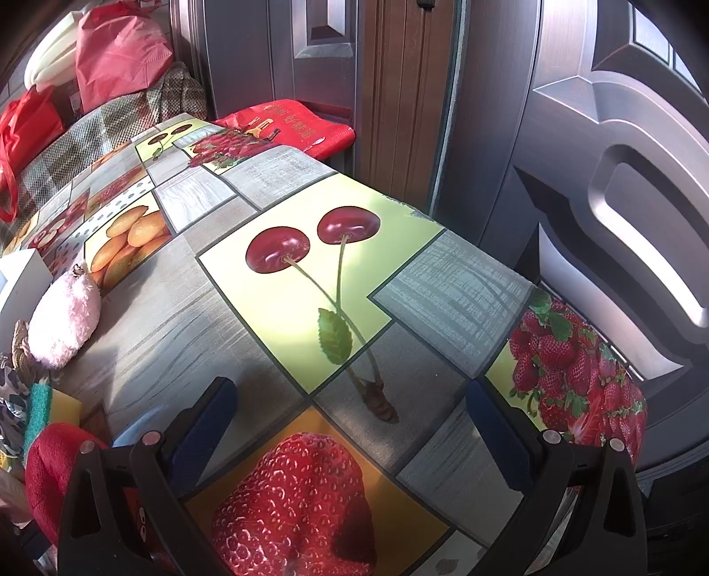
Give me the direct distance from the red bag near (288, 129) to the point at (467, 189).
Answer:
0.405 m.
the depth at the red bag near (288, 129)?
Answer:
0.512 m.
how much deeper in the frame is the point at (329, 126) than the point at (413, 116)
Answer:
0.247 m.
